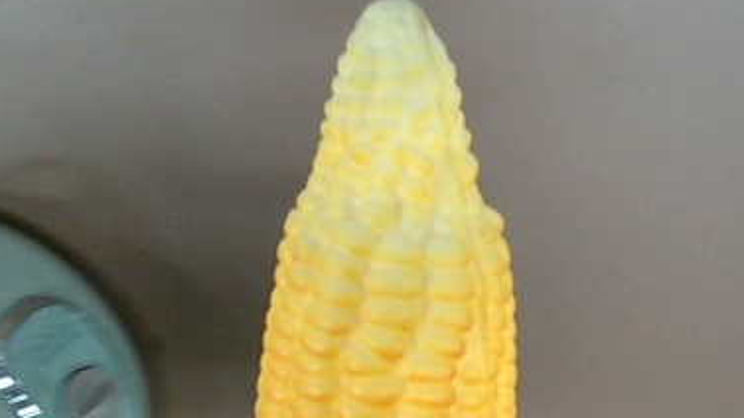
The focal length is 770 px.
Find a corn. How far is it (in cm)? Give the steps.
Position in the image: (387, 371)
Endpoints: (262, 354), (515, 363)
Size in pixels = sqrt((515 - 262)**2 + (363 - 354)**2) = 253 px
Real size ~ 3.7 cm
Distance = focal length * real size / size in pixels = 770 * 3.7 / 253 = 11.3 cm
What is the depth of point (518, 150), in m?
0.406
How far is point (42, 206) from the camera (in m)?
0.452
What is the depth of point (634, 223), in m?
0.415
